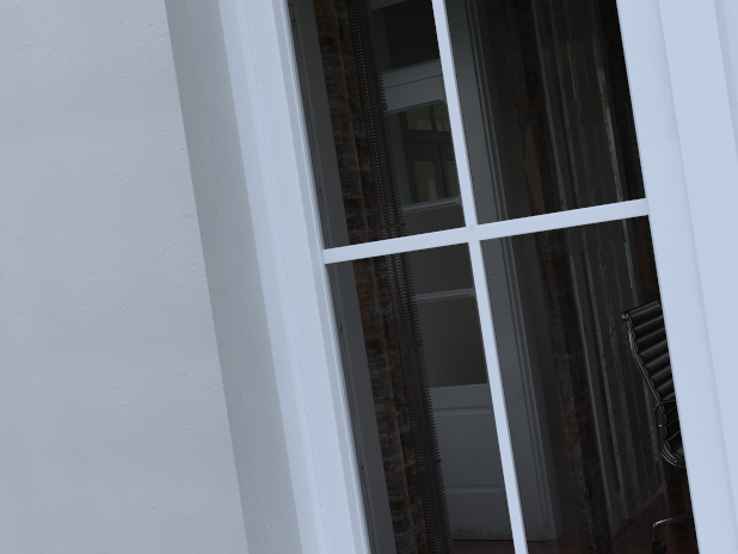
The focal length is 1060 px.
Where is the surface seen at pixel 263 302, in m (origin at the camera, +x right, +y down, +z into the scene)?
(-0.17, 0.04, 1.71)

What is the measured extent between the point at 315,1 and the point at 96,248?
1.49m

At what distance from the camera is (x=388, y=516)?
329 cm

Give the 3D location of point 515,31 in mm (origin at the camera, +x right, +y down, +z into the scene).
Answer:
(609, -1022, 4352)

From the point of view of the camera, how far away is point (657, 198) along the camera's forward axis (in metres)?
1.37

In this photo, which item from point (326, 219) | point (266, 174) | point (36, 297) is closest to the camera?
point (266, 174)

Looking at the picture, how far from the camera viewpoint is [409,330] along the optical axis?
11.3 feet

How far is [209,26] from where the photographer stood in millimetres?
1677

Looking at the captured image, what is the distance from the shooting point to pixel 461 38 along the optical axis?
478 centimetres

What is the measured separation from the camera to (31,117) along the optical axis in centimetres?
215

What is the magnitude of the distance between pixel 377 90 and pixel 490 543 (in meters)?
2.41

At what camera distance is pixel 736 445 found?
52.4 inches

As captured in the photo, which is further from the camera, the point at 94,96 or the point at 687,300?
the point at 94,96

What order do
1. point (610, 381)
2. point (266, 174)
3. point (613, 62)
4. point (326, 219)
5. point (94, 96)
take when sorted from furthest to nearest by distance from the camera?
point (613, 62)
point (610, 381)
point (326, 219)
point (94, 96)
point (266, 174)

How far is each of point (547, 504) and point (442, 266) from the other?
1194 millimetres

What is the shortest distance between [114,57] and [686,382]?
124cm

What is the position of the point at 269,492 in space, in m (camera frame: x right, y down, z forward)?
(-0.15, 0.34, 1.67)

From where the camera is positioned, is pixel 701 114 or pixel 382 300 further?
pixel 382 300

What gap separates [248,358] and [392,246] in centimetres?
29

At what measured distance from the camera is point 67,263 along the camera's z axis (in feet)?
7.00

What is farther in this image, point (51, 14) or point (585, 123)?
point (585, 123)

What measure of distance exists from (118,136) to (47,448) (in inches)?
26.3

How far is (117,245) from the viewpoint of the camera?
6.75 feet
